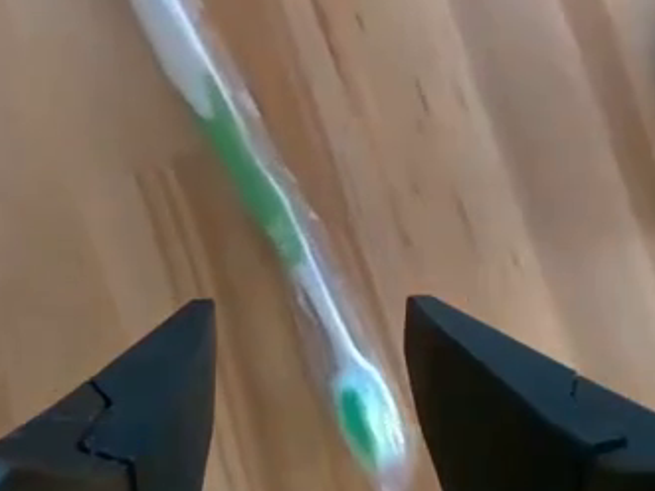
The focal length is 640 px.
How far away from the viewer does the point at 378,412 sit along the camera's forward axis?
0.665ft

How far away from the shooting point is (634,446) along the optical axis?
0.208ft

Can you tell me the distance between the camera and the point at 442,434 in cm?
9.4

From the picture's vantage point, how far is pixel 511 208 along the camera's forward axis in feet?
0.732

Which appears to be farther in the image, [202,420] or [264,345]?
[264,345]

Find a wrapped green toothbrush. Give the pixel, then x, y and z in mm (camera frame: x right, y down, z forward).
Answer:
(246, 179), at (-25, -20, 191)

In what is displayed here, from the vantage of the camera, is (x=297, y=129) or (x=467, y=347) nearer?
(x=467, y=347)

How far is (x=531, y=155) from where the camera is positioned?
0.742ft

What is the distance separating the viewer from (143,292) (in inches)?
7.10

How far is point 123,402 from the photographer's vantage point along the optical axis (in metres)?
0.067

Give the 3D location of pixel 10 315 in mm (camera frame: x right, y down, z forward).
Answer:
(-86, 19, 168)

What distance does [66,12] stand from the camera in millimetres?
173

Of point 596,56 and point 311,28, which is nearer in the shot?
point 311,28

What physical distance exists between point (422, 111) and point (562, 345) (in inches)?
3.67

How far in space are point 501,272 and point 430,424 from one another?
13.1cm

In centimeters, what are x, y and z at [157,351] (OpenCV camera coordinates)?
(-2.2, 1.4, 8.1)

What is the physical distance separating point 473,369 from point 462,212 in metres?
0.140

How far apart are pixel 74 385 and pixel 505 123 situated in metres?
0.160
